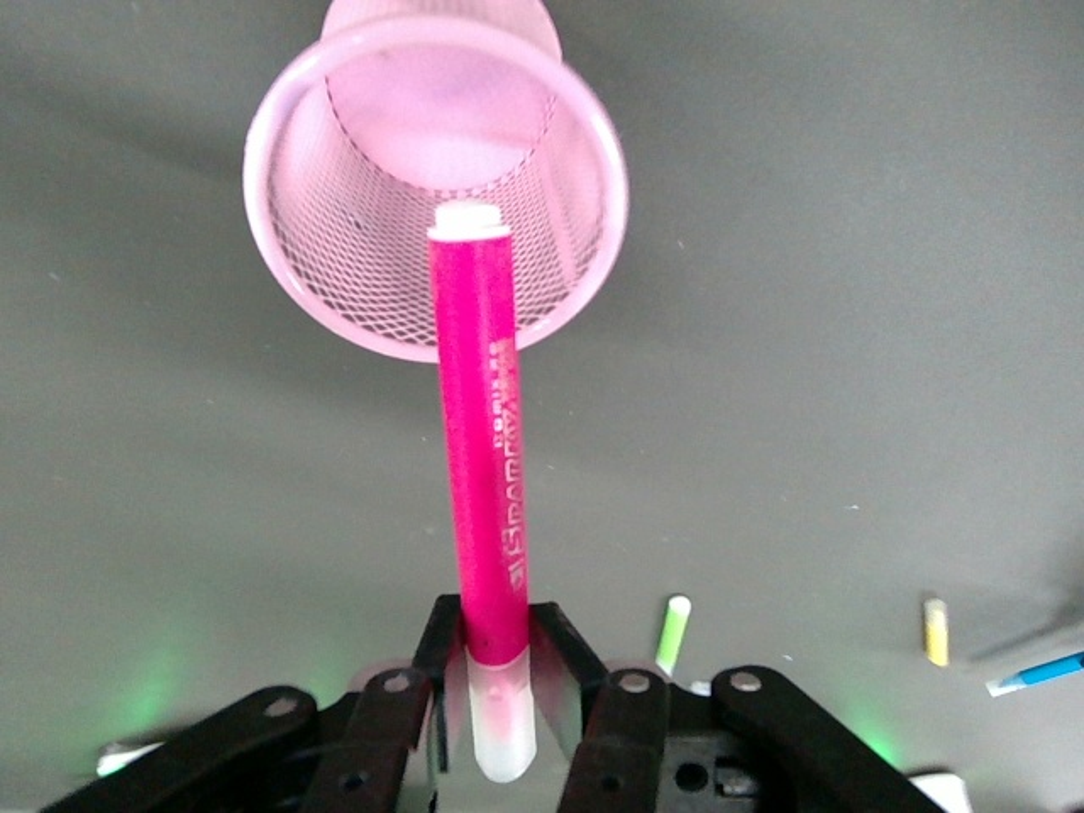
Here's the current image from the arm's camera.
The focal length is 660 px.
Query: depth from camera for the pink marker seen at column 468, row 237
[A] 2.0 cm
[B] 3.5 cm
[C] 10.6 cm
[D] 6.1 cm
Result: C
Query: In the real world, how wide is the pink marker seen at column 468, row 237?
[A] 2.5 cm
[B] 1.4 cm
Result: B
